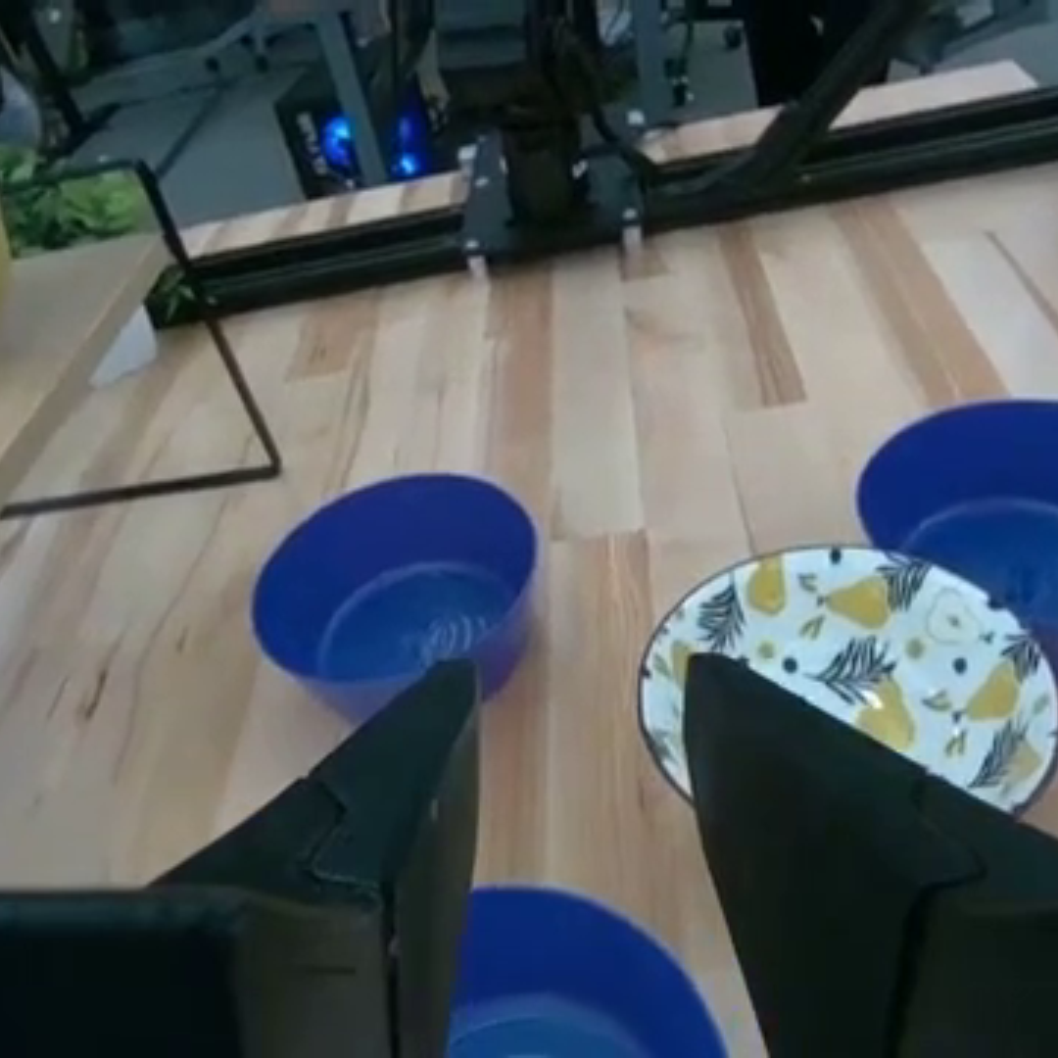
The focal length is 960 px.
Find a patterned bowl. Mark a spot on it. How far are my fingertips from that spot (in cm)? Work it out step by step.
Where the fingertips would meet: pixel (592, 705), depth ~ 11.0 cm
Patterned bowl: pixel (859, 627), depth ~ 33.7 cm
Forward = object depth - fingertip depth = 33.7 - 11.0 = 22.7 cm
Right of the fingertips ~ 11.6 cm
Down from the fingertips ~ 1.2 cm
Distance = sqrt(forward**2 + right**2 + down**2) = sqrt(22.7**2 + 11.6**2 + 1.2**2) = 25.5 cm
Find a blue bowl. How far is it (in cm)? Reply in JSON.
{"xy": [1041, 495], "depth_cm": 39.3}
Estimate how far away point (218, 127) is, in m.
3.568
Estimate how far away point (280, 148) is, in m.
3.174
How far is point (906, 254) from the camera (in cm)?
57.7
